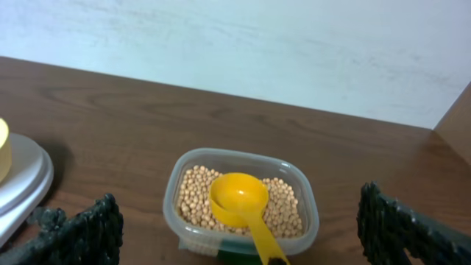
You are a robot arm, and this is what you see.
Compared with the jaws, is the scale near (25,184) on the left or the right?
left

In the approach direction, what's the distance between the fingertips and the scale, in inches? Leave out the unit.
5.4

If I wanted my jaws lined up with the yellow scoop near (239,191), how far would I slide sideways, in inches?
right by 0.3

Question for the scene: gripper goes 10 inches ahead in its facing direction — is the yellow scoop near (239,191) still beyond it?
No.

